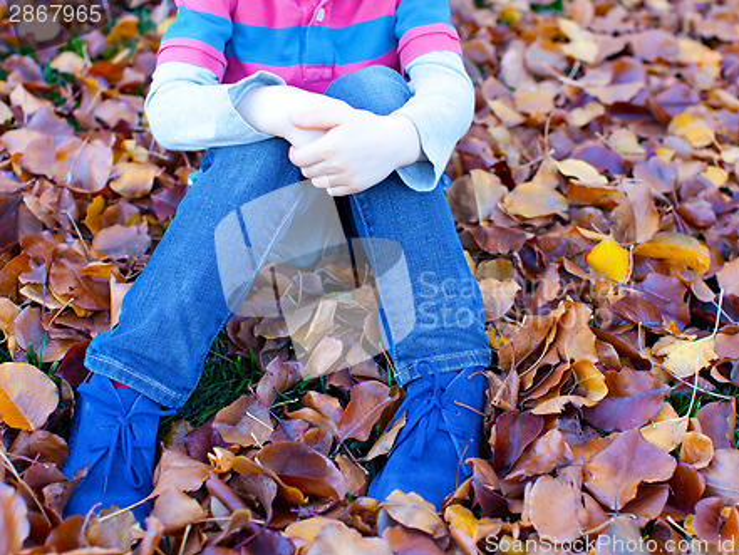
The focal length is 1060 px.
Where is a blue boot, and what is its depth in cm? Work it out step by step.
Location: (434, 436)
Opposite edges: (408, 492), (468, 369)
Size in the image = √((468 - 408)² + (492 - 369)²) = 137 px
True size ≈ 11.2 cm
Depth = focal length × true size / size in the image = 1060 × 11.2 / 137 = 86.7 cm
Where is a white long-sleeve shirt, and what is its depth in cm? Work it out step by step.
Location: (220, 121)
Opposite edges: (146, 108), (471, 114)
Size in the image = √((471 - 146)² + (114 - 108)²) = 325 px
True size ≈ 28.1 cm
Depth = focal length × true size / size in the image = 1060 × 28.1 / 325 = 91.6 cm
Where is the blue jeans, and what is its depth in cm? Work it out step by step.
Location: (233, 195)
Opposite edges: (89, 346), (454, 228)
Size in the image = √((454 - 89)² + (346 - 228)²) = 384 px
True size ≈ 32.6 cm
Depth = focal length × true size / size in the image = 1060 × 32.6 / 384 = 90.0 cm
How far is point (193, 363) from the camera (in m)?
0.866
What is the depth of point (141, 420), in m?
0.841
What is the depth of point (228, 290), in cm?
89.0
